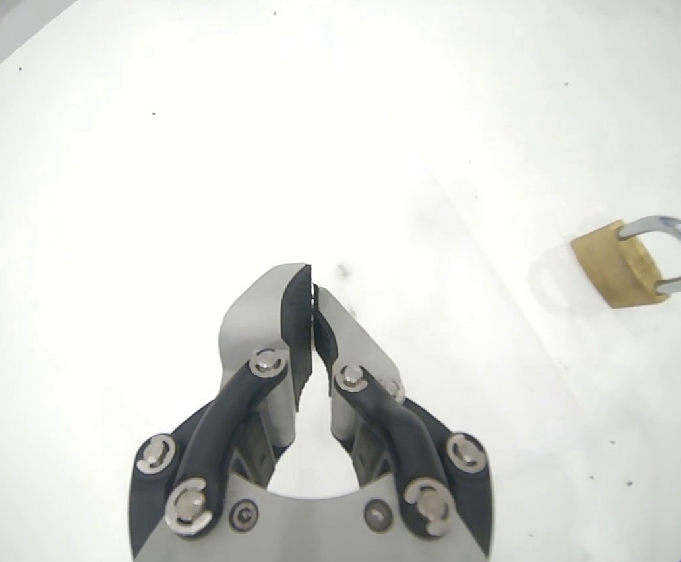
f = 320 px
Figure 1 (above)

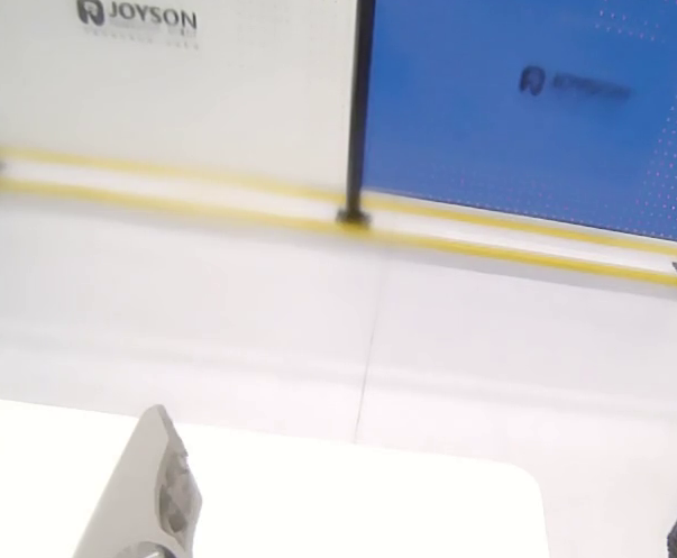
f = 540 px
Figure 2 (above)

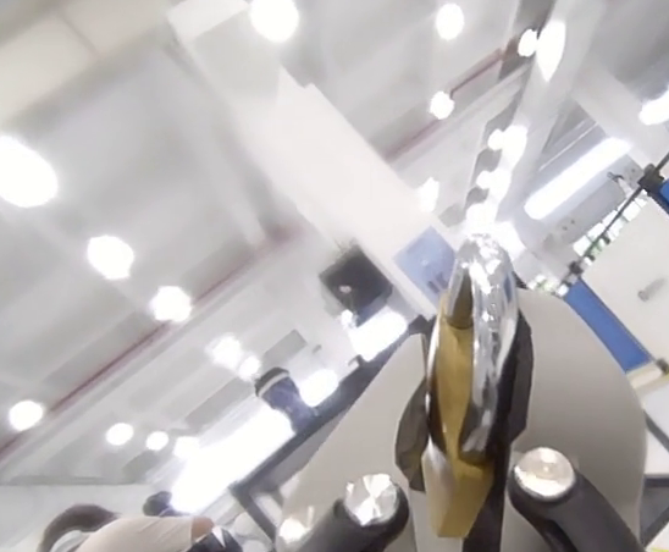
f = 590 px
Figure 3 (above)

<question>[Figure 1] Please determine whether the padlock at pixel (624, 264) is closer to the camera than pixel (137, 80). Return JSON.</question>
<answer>{"answer": true}</answer>
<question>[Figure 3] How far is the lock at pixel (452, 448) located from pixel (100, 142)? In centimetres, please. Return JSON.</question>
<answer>{"answer_cm": 325.5}</answer>
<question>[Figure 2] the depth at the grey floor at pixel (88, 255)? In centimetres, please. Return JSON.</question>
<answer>{"answer_cm": 191.1}</answer>
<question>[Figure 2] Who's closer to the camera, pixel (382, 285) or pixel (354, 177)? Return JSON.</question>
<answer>{"answer": "pixel (382, 285)"}</answer>
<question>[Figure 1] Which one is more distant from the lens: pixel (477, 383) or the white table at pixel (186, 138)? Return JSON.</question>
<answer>{"answer": "white table at pixel (186, 138)"}</answer>
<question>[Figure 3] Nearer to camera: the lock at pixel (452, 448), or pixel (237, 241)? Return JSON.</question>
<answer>{"answer": "lock at pixel (452, 448)"}</answer>
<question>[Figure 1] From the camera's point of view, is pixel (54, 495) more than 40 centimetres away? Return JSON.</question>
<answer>{"answer": false}</answer>
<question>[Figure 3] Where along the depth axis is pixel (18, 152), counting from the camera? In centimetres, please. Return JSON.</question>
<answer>{"answer_cm": 278.3}</answer>
